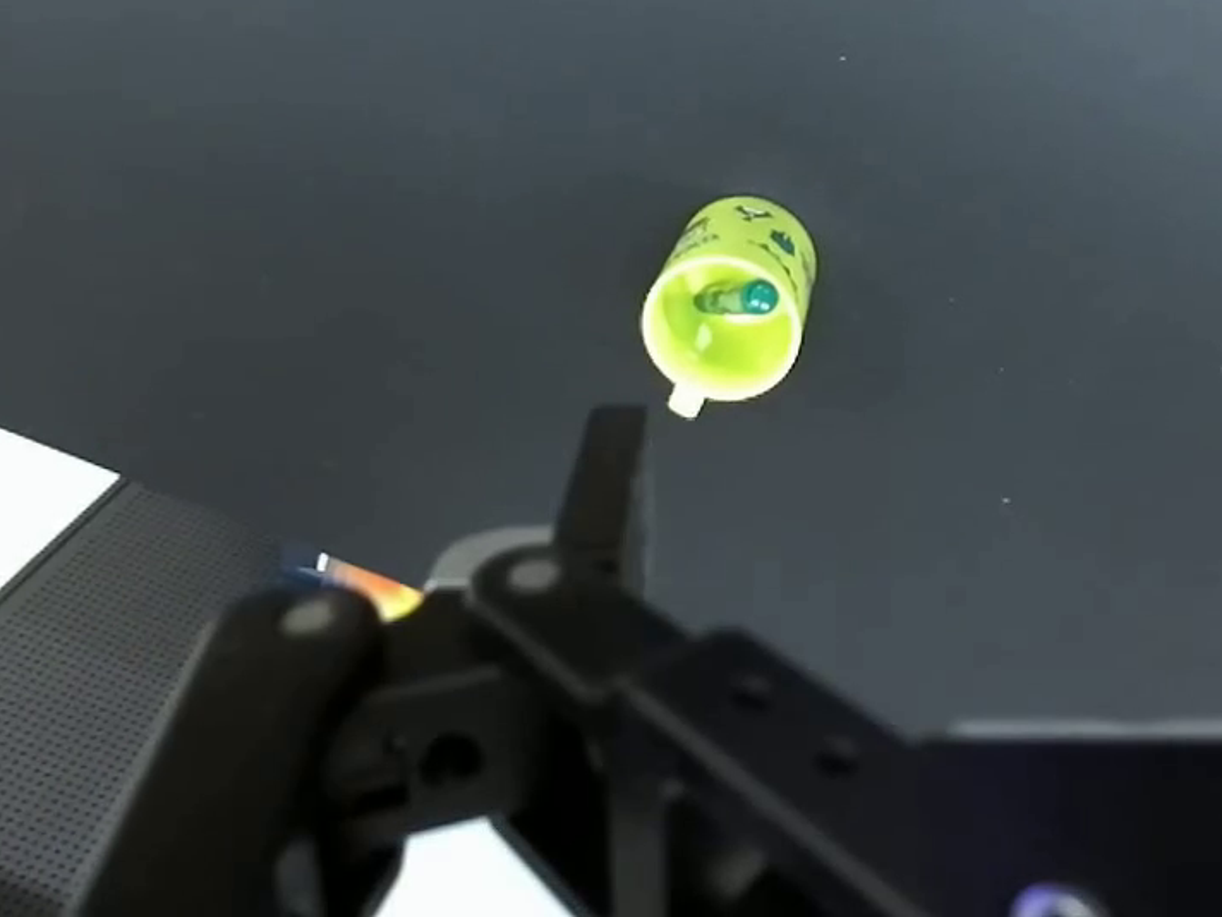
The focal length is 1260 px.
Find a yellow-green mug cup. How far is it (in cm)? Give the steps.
Pixel: (726, 356)
Endpoints: (704, 402), (751, 196)
Span in the image = sqrt((751 - 704)^2 + (402 - 196)^2) = 211 px
Actual span: about 12.4 cm
Depth = focal length * actual span / span in the image = 1260 * 12.4 / 211 = 74.0 cm
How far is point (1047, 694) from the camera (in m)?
0.882
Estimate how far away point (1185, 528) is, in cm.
80.7
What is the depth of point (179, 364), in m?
0.856
